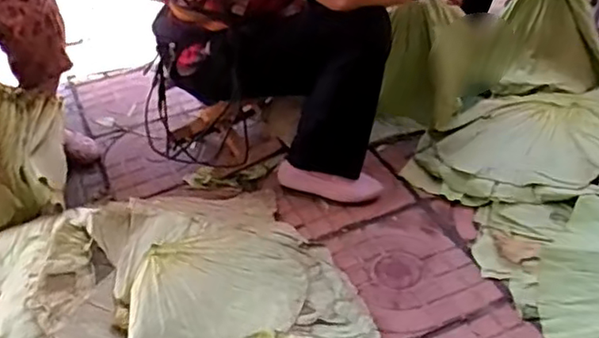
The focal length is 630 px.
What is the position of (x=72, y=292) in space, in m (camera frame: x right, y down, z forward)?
(-0.377, 0.205, 1.049)

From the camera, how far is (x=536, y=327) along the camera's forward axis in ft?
3.644

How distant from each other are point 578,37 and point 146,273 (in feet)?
4.225

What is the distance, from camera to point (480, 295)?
1.170m

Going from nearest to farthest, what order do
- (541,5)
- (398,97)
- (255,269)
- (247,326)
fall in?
(247,326) < (255,269) < (398,97) < (541,5)

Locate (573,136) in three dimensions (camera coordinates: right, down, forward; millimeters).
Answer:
(636, -76, 1449)

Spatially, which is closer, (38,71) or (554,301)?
(554,301)

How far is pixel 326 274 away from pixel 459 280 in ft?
0.851

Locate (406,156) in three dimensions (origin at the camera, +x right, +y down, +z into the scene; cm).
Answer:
(26.3, -3.0, 153.3)

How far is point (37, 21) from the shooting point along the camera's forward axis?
4.565 ft

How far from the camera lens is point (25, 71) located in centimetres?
142.2

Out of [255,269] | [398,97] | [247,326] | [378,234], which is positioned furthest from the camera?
[398,97]

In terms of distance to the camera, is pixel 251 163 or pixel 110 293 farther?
pixel 251 163

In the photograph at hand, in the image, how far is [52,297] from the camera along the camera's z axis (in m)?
1.038

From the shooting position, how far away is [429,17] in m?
1.415

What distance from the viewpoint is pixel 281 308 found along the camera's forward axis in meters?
1.096

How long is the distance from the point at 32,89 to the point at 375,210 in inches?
31.89

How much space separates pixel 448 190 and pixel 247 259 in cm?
50.0

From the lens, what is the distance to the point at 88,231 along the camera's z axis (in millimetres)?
1132

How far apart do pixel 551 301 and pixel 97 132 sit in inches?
47.57

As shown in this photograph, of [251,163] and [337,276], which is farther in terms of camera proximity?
[251,163]

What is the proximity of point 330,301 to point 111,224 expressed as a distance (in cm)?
42.7

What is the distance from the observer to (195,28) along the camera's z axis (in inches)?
52.86
